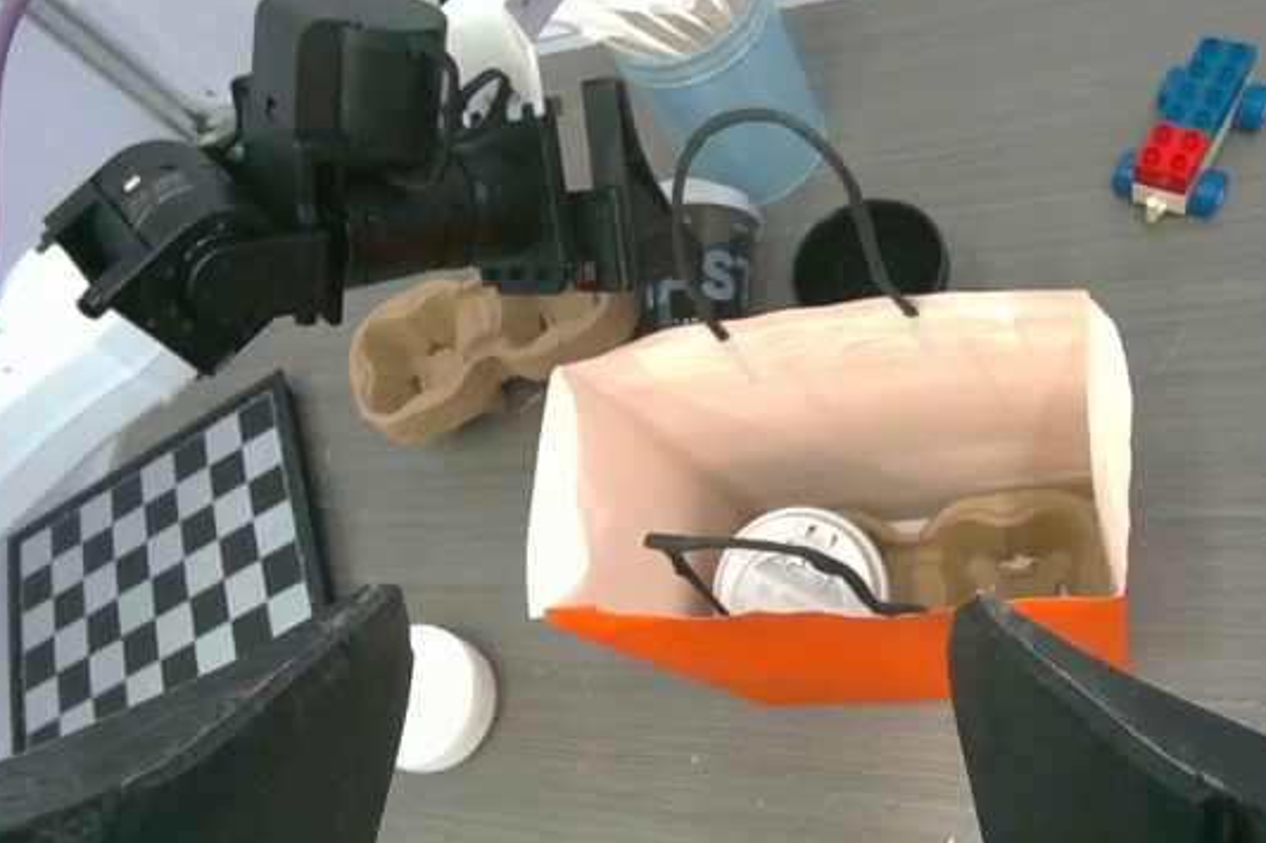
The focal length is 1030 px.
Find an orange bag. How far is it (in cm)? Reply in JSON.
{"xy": [861, 409], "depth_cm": 47.6}
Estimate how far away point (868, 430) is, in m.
0.496
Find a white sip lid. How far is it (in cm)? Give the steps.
Position in the image: (447, 720)
Edge pixels: (442, 768), (457, 636)
Span in pixels = √((457 − 442)² + (768 − 636)²) = 133 px
True span ≈ 8.5 cm
Distance = focal length × true span / span in pixels = 1030 × 8.5 / 133 = 65.8 cm
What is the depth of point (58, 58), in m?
0.949
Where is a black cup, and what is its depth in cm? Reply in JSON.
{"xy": [832, 269], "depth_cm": 61.6}
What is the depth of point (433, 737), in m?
0.664
